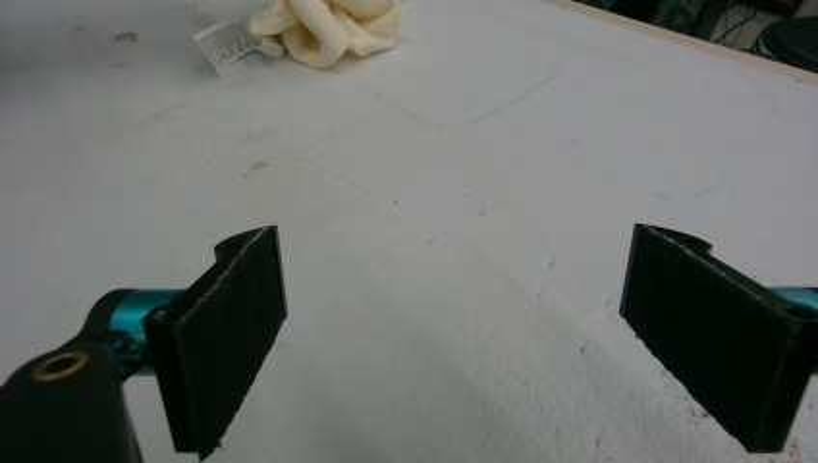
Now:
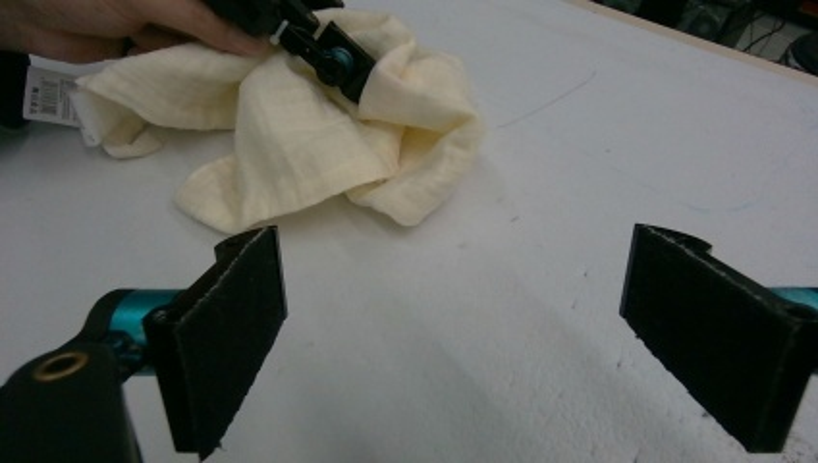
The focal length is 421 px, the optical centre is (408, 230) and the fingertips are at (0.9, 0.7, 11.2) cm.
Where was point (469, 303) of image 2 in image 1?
[436, 297]
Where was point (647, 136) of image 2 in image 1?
[613, 127]
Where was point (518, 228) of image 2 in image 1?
[484, 222]
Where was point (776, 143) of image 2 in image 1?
[738, 129]
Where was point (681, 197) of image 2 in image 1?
[645, 185]
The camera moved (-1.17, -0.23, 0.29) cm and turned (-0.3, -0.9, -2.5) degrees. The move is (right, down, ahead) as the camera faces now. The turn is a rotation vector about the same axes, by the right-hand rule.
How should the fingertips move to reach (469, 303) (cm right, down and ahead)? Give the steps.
In image 1: (436, 297)
Lens distortion: small
Corrected for the turn = (436, 297) rotated by (0.3, 0.9, 2.5) degrees = (440, 296)
Disparity in x = 440 - 469 = -29 px
Pixels from centre = 440 - 408 = 32 px
Depth = (focal length * move right - pixels from centre * move ahead) / disparity = (421 * (-1.17) - 32 * 0.29) / (-29) = (-492.57 - 9.28) / (-29) = -501.85 / (-29) = 17.3 cm
Right of the camera = (x - centre x) * depth / focal length = (469 - 408) * 17.3 / 421 = 2.5 cm
Down from the camera = (y - centre y) * depth / focal length = (303 - 230) * 17.3 / 421 = 3.0 cm
From the fingertips = (right, down, depth) - fingertips = (2.5, 3.0, 17.3) - (0.9, 0.7, 11.2) = (1.6, 2.3, 6.1) cm
Between the fingers? no
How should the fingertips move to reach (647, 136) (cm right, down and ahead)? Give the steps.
In image 1: (613, 127)
Lens distortion: small
Corrected for the turn = (613, 127) rotated by (0.3, 0.9, 2.5) degrees = (626, 133)
Disparity in x = 626 - 647 = -21 px
Pixels from centre = 626 - 408 = 218 px
Depth = (focal length * move right - pixels from centre * move ahead) / disparity = (421 * (-1.17) - 218 * 0.29) / (-21) = (-492.57 - 63.22) / (-21) = -555.79 / (-21) = 26.5 cm
Right of the camera ~ 15.2 cm
Down from the camera ~ -6.0 cm
From the fingertips = (right, down, depth) - fingertips = (15.2, -6.0, 26.5) - (0.9, 0.7, 11.2) = (14.3, -6.7, 15.3) cm
Between the fingers? no
